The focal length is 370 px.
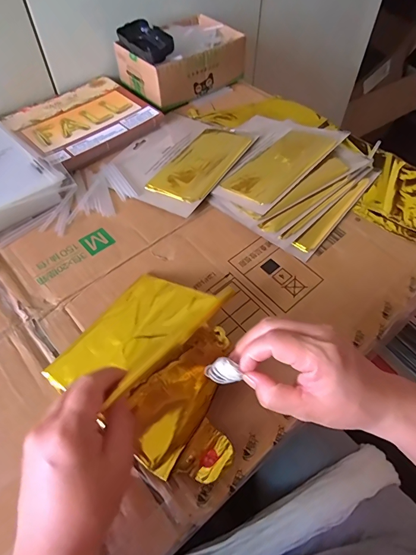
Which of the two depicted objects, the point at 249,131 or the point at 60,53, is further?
the point at 60,53

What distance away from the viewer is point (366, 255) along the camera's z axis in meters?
0.438

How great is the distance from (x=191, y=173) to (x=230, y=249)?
133 mm

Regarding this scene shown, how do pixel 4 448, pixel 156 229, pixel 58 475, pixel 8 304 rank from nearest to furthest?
pixel 58 475 → pixel 4 448 → pixel 8 304 → pixel 156 229

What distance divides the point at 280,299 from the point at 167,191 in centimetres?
20.6

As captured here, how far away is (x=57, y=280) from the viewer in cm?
41.0

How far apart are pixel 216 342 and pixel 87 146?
13.58 inches

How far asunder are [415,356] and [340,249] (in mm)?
299

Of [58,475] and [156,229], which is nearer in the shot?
[58,475]

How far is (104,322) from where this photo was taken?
0.373m

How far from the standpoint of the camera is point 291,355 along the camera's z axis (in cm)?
26.7

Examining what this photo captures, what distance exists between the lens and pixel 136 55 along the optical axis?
0.562 meters

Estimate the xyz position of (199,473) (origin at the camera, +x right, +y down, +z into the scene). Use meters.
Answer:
(-0.007, 0.157, 0.294)

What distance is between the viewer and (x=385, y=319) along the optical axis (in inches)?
15.37

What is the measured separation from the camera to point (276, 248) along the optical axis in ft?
1.413

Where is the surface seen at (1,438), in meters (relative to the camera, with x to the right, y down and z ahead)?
(-0.179, 0.139, 0.318)

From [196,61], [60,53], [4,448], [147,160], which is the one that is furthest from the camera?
[60,53]

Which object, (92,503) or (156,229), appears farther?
(156,229)

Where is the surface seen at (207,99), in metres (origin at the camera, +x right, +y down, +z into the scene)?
(-0.001, -0.303, 0.626)

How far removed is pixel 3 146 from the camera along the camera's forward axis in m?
0.518

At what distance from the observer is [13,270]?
0.421m

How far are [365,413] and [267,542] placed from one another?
25.6cm

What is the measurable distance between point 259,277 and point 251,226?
2.59 inches
